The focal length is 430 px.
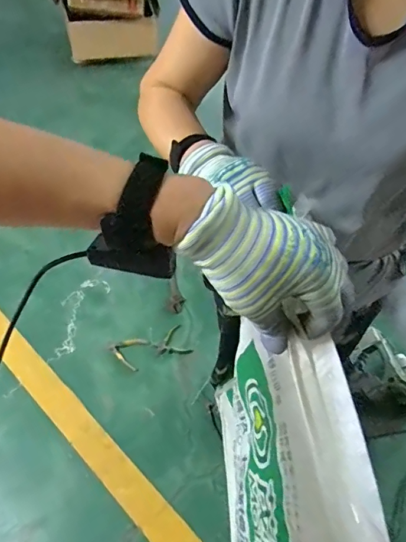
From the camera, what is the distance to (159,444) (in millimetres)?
1392

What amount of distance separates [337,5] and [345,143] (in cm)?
13.9

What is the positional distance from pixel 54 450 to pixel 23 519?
0.651ft

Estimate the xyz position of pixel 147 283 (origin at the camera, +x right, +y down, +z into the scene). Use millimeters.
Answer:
(-212, 46, 1670)

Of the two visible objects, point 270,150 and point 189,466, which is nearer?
point 270,150

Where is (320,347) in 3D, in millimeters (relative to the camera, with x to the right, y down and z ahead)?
(99, 64, 365)

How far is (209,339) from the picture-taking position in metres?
1.524

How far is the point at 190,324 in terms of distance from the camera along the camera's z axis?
1578mm

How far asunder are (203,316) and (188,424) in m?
0.381

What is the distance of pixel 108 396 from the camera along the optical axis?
1.460m

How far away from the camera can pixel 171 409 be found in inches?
56.56

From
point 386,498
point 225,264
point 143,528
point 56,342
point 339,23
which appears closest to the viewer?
point 225,264

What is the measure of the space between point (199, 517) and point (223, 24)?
1.237 m

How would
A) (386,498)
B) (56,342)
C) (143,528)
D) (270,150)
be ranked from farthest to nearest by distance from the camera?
(56,342) > (386,498) > (143,528) > (270,150)

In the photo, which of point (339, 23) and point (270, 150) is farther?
point (270, 150)

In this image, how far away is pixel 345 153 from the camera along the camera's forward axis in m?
0.503

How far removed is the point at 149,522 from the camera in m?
1.246

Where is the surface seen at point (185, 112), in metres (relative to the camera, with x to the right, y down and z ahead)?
(-0.025, -0.229, 0.629)

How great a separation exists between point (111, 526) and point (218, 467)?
346mm

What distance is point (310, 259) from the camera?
12.41 inches

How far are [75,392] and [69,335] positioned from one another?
0.213 metres

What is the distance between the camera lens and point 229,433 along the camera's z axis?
1.200 m

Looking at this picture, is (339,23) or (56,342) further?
(56,342)
